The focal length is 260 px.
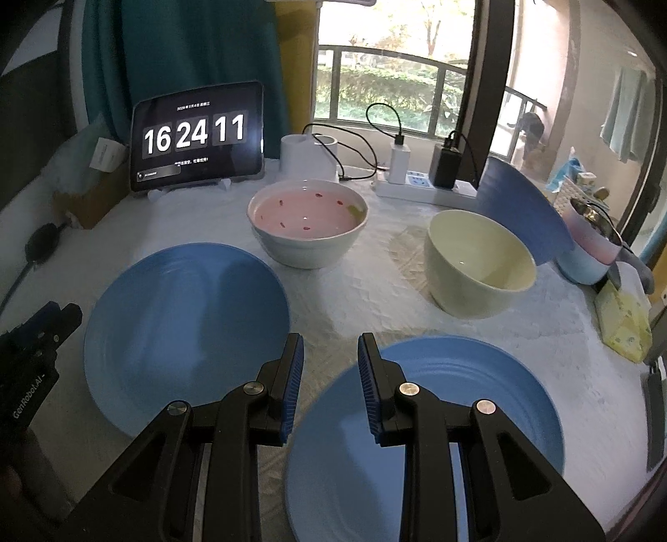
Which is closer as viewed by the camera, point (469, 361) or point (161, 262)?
point (469, 361)

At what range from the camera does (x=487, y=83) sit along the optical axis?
340 mm

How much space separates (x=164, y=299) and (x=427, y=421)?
0.237 meters

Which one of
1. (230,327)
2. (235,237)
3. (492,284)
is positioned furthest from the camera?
(235,237)

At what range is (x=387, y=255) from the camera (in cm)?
28.6

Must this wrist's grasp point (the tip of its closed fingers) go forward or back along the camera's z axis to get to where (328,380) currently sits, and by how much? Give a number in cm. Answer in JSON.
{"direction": "forward", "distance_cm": 5.1}

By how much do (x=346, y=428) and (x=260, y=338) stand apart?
0.307 ft

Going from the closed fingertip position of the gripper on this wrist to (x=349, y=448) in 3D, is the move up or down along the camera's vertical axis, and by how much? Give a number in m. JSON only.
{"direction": "down", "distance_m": 0.077}

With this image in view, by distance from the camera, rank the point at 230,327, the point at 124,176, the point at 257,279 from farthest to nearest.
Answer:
1. the point at 124,176
2. the point at 257,279
3. the point at 230,327

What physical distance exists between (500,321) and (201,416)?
27.0cm

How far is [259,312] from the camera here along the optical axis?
0.204m

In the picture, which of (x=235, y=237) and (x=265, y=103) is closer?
(x=235, y=237)

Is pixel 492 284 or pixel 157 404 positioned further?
pixel 492 284

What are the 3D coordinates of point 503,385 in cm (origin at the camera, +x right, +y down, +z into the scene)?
(13.7, 8.9, 15.5)

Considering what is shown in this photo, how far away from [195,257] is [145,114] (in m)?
0.331

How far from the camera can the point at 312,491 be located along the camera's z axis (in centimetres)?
11.0

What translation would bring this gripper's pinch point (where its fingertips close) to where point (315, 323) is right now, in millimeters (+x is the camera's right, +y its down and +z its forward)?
(-13, 7, 87)

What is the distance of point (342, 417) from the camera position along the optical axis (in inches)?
5.83

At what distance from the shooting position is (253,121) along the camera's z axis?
0.356 meters

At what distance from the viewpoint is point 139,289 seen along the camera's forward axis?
202 millimetres

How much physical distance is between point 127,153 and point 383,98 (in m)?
1.800

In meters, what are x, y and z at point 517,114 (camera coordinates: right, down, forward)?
(1.558, -1.309, 1.389)

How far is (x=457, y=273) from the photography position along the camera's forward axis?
0.180 metres

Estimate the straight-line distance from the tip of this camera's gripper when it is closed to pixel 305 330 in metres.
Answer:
0.084

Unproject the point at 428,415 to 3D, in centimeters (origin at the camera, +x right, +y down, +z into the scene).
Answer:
(2.9, 4.2, 6.3)

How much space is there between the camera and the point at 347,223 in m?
0.278

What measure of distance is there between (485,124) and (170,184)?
0.623 meters
